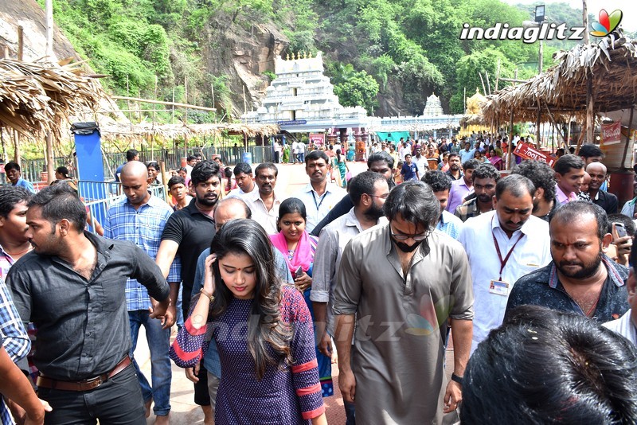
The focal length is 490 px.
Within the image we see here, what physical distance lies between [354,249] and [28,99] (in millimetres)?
3875

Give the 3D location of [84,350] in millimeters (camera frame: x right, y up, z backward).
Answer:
(-1138, -673, -2396)

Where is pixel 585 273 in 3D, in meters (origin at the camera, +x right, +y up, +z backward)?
(1.19, -0.27, -2.19)

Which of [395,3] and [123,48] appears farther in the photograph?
[395,3]

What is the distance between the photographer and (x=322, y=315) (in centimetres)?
321

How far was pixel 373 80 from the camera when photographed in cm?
6069

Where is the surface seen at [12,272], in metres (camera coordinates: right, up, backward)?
(-1.45, -0.29, -2.34)

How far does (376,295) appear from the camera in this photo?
263cm

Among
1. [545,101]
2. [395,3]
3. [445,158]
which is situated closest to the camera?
[545,101]

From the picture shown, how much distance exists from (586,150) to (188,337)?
5106mm

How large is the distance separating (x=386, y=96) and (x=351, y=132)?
89.0 feet

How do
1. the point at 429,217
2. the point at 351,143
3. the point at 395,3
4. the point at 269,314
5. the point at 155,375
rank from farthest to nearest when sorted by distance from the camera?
1. the point at 395,3
2. the point at 351,143
3. the point at 155,375
4. the point at 429,217
5. the point at 269,314

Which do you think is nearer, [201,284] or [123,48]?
[201,284]

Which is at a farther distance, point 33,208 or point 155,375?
point 155,375

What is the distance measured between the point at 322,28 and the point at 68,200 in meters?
72.7

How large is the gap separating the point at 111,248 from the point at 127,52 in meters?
38.7

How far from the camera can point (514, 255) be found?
3.02 meters

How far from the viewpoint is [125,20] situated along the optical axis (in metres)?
38.8

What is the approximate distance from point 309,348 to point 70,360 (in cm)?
118

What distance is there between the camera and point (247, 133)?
1208 inches

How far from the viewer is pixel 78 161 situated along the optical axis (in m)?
7.87

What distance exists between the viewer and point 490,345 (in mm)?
878

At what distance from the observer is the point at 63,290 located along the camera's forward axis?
7.73 ft
